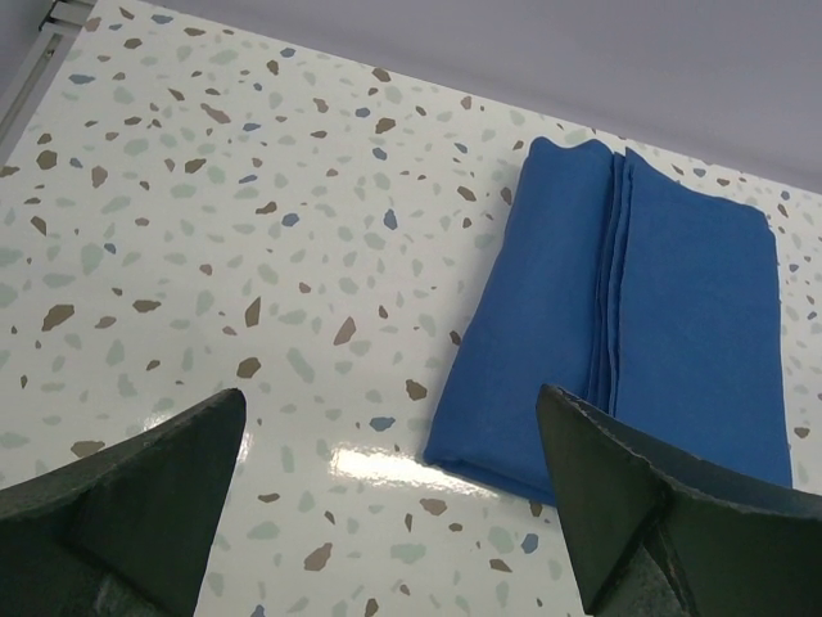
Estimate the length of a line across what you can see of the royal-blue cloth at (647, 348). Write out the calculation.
Actual size ≈ 26.1 cm
Endpoints: (485, 292), (780, 395)
Size in pixels = sqrt((780 - 485)^2 + (395 - 292)^2) = 312 px
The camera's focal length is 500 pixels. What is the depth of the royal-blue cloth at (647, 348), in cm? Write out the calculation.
Depth = focal length * actual size / size in pixels = 500 * 26.1 / 312 = 41.8 cm
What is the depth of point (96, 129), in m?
0.424
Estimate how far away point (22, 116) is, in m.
0.416
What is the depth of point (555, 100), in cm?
56.3
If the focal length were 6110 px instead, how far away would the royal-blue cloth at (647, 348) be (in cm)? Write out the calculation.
Depth = focal length * actual size / size in pixels = 6110 * 26.1 / 312 = 511.1 cm
